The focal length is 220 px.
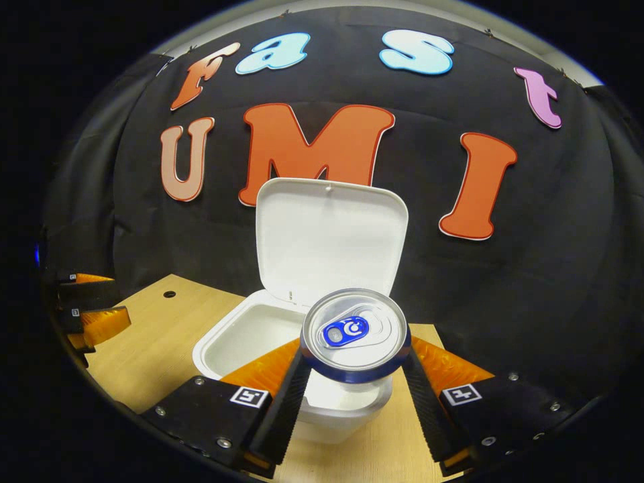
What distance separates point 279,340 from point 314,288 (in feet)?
0.481

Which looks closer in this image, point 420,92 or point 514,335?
point 420,92

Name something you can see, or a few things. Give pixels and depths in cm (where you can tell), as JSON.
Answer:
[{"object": "bin", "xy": [243, 339], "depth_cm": 27.2}, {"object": "blue pop can", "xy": [355, 333], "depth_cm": 10.7}, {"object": "desk", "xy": [156, 335]}]

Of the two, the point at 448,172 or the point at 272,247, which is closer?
the point at 272,247

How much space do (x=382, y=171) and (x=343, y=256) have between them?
283mm

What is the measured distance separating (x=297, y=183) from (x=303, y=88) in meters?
0.369

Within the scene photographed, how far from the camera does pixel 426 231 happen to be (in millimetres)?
474

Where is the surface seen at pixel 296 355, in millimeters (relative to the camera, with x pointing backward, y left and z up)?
(-115, 18, -79)

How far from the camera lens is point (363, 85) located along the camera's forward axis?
0.363 m

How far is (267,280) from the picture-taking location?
32.0cm

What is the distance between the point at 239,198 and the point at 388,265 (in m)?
0.463

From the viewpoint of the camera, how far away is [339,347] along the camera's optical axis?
0.105m

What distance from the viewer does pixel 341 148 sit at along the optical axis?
0.438 meters

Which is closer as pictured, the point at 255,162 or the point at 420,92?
the point at 420,92

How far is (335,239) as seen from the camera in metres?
0.272

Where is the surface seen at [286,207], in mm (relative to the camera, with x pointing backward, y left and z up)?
(-275, 47, 50)

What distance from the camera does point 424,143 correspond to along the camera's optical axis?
391 millimetres

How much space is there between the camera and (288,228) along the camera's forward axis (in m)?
0.285
